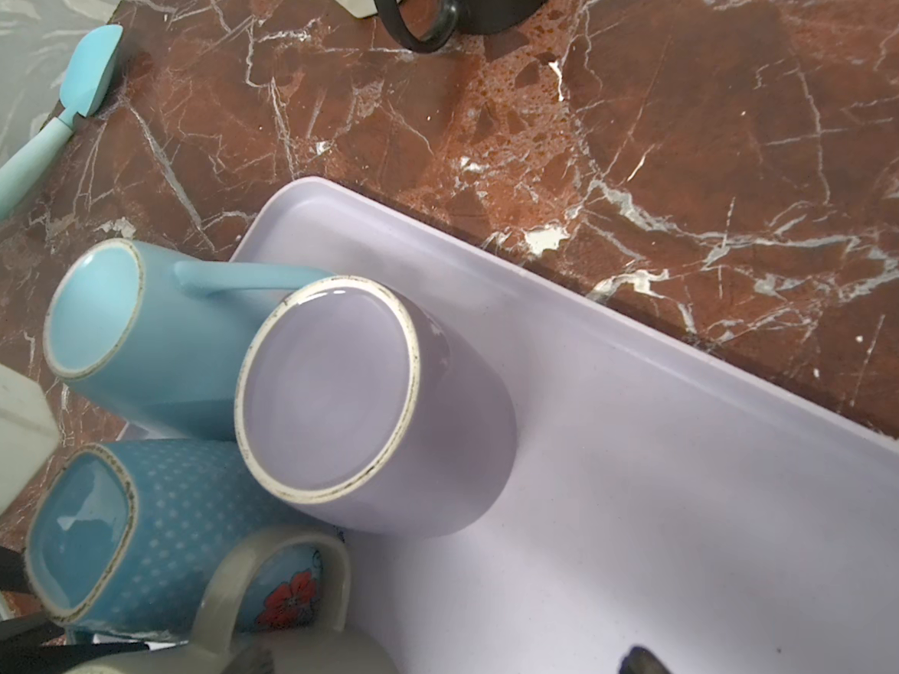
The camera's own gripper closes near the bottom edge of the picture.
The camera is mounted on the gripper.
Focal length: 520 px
In the wrist-mounted camera's frame, is an up or a down shift needed to point at the light blue mug at [152, 323]?
up

L/R offset to the glazed blue floral ceramic mug at [147, 509] from the tips? I need it in cm.
9 cm to the left

How far across, left or right, is the light blue mug at [152, 323] from the jaws? I need it in cm.
11 cm to the left

The tray at [862, 604], left of the hand or right of it?
right

Fingertips to the lavender mug at [377, 419]: how far? I need it in cm.
8 cm

What's the forward offset of the tray at [862, 604] from the fingertips along the tool axis? I need it in cm.
6 cm

